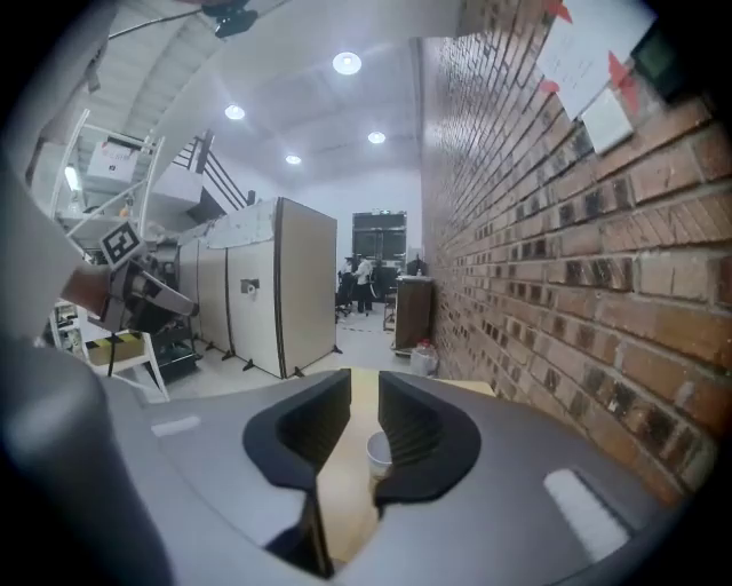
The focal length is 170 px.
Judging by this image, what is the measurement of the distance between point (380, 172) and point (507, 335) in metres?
5.969

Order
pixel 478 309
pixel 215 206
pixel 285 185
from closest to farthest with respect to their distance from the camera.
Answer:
pixel 478 309 → pixel 215 206 → pixel 285 185

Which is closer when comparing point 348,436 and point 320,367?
point 348,436

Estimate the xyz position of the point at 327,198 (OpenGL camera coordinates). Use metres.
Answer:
(-1.281, 2.939, -5.385)

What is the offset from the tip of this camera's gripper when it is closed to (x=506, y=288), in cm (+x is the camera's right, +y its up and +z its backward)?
(50.4, 4.2, -40.8)

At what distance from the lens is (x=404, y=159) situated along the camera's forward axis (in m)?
4.808

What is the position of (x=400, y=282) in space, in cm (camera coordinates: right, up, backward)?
(41.2, 4.6, -200.5)

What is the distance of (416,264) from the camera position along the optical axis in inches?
127.42

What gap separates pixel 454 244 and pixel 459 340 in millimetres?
744

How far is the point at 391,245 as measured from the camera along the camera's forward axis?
17.459 ft

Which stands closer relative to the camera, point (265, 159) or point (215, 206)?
point (215, 206)

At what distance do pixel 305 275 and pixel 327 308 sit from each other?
22.90 inches

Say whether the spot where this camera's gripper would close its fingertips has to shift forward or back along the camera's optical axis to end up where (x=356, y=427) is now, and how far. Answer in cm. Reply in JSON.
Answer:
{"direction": "forward", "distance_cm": 28.4}

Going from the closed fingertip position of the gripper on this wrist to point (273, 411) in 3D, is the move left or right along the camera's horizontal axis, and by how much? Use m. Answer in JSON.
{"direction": "left", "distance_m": 0.030}

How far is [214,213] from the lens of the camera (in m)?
2.965

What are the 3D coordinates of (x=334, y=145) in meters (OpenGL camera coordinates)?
(-1.081, 4.843, -4.974)

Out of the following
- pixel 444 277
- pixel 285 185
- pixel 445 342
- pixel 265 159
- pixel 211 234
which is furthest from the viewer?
pixel 285 185

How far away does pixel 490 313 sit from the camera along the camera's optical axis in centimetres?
62.7

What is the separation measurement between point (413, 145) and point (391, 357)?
20.331ft

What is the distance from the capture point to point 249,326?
1678mm

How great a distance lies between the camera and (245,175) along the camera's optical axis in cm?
364.8

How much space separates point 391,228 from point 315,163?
365.4cm

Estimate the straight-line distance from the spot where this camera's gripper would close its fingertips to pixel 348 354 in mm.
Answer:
2403

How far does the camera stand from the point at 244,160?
350.5 centimetres

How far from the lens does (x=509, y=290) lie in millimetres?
491

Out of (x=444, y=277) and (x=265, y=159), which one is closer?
(x=444, y=277)

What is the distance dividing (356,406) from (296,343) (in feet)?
4.824
